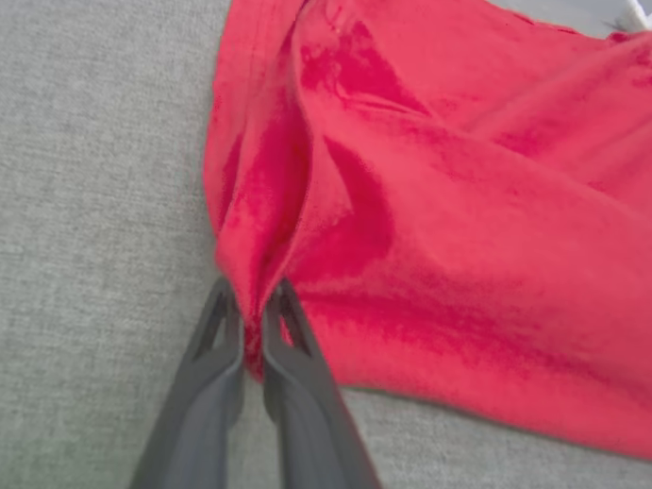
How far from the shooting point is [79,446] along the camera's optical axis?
0.303ft

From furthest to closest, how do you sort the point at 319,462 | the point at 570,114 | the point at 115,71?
the point at 570,114
the point at 115,71
the point at 319,462

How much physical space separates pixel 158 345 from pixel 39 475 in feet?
0.120

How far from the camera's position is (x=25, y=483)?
0.086 m

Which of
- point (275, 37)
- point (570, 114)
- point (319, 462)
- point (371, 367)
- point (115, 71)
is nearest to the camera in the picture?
point (319, 462)

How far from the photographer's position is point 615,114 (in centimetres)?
22.6

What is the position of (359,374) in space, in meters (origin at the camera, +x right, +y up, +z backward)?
(0.009, -0.034, -0.120)

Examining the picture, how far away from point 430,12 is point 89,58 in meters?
0.160

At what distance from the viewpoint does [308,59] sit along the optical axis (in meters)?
0.153

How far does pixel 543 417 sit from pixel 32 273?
14.3cm

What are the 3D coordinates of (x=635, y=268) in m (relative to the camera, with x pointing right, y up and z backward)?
(0.094, -0.008, -0.152)

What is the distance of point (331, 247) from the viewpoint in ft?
0.401

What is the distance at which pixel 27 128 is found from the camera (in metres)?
0.122

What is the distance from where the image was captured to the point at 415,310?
12.9 cm

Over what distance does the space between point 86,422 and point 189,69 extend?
11.7 cm

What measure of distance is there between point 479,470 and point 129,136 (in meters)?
0.135

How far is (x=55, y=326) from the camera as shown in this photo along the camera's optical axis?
10.1cm

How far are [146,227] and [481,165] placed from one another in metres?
0.103

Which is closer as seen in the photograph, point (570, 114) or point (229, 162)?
point (229, 162)

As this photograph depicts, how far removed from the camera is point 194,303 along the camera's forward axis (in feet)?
0.380

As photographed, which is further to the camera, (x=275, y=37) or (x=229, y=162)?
(x=275, y=37)

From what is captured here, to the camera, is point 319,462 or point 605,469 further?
point 605,469

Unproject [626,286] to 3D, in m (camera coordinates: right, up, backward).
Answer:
(0.088, -0.013, -0.146)
